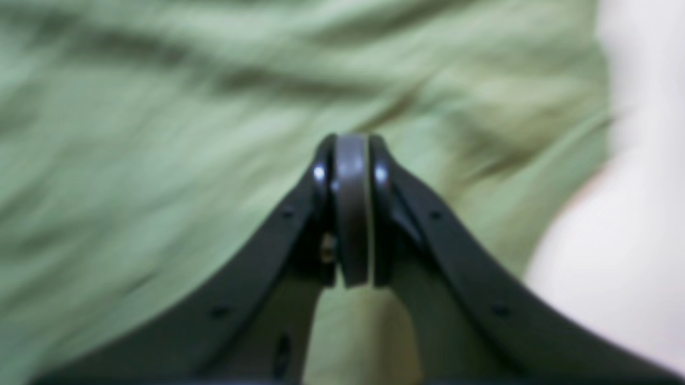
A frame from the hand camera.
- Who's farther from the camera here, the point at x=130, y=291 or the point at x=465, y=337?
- The point at x=130, y=291.
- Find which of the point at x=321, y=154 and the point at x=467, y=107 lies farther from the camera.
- The point at x=467, y=107.
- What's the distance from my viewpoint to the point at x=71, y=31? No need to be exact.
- 174 millimetres.
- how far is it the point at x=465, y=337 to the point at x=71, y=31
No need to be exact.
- 212 millimetres.
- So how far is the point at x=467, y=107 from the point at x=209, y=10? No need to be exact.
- 146 millimetres.
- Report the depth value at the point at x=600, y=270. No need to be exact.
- 194 millimetres.
